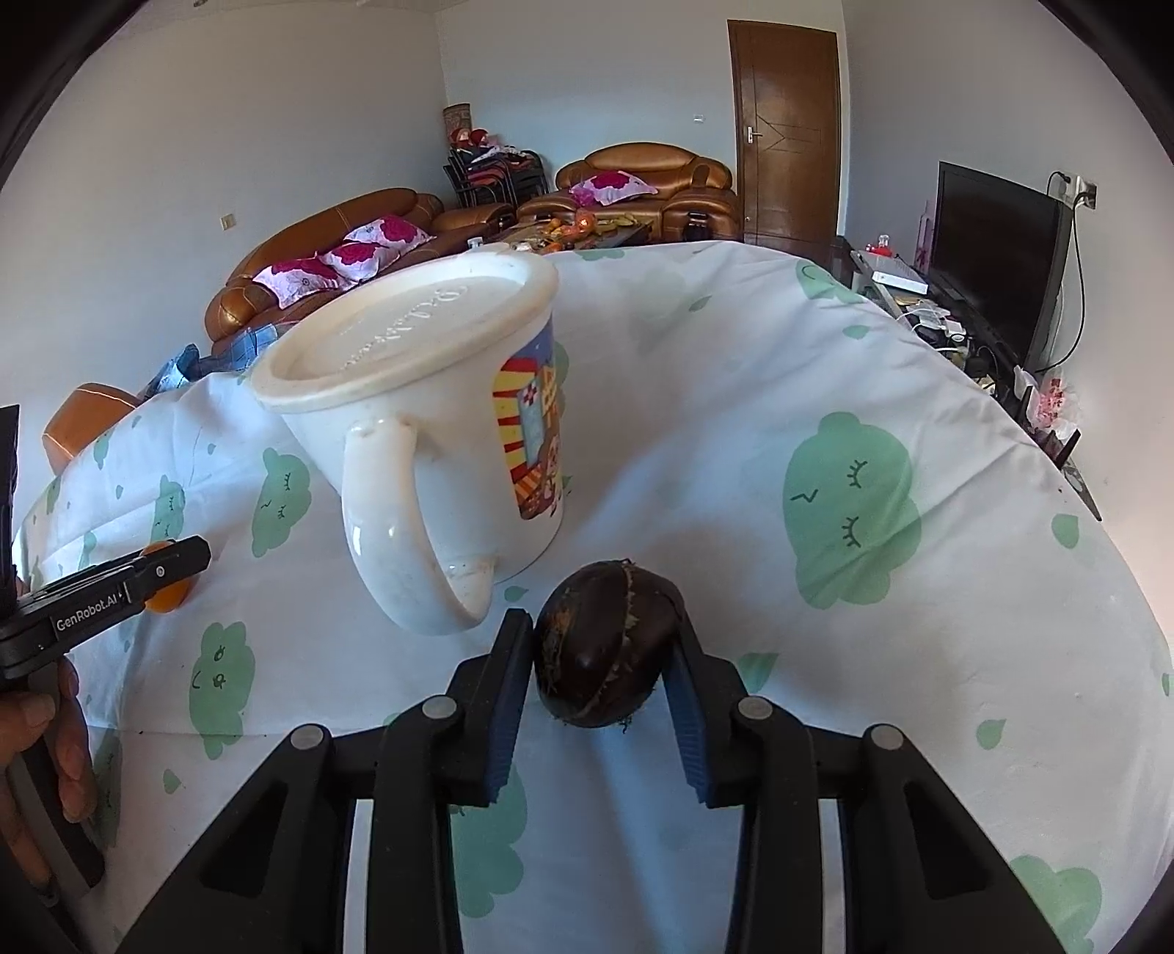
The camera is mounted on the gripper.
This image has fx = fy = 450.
Q1. To slide the white mug toward the dark brown fruit @ x=609, y=624, which way should I push it, right or left, from the camera's view?
A1. right

Q2. If the dark brown fruit @ x=609, y=624 should be pushed away from the white mug, do the fingers go on its right or left side in the camera image?
A2. left

Q3. Reading the picture downward from its upper edge, which comes last, the dark brown fruit @ x=609, y=624 or the white mug?
A3. the dark brown fruit

